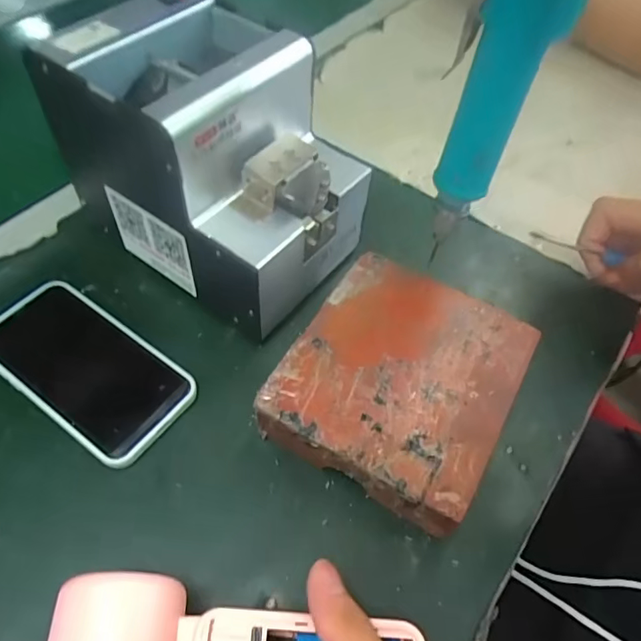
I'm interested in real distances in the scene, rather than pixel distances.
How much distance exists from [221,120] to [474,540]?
0.28 metres

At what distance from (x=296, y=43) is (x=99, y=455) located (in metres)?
0.28

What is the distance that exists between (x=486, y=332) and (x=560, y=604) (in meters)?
0.23

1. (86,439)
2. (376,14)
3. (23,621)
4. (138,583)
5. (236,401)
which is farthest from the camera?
(376,14)

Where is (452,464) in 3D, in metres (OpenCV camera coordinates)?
(0.072, 0.079, 0.277)

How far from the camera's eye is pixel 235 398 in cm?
33.7

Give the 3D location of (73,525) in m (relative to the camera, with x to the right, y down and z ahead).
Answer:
(-0.142, 0.118, 0.286)

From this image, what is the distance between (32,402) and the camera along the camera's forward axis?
318 mm

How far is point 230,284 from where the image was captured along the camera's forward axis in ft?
1.07

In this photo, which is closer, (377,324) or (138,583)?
(138,583)

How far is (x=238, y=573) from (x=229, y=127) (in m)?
0.25

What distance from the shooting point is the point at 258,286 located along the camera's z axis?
0.31 meters

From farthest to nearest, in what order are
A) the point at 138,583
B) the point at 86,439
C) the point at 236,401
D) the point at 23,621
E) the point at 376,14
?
the point at 376,14 → the point at 236,401 → the point at 86,439 → the point at 23,621 → the point at 138,583

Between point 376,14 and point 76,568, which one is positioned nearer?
point 76,568

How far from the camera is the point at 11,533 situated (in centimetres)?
28.0

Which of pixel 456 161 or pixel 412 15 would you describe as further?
pixel 412 15

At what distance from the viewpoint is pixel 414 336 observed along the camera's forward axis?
0.33 metres

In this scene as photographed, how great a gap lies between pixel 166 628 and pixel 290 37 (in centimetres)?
33.3

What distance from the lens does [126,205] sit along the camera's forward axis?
34.6 cm

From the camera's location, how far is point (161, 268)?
0.38m

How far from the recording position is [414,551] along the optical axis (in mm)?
286

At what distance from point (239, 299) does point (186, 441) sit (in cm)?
9.6

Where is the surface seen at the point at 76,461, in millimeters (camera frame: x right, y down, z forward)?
(-148, 86, 303)
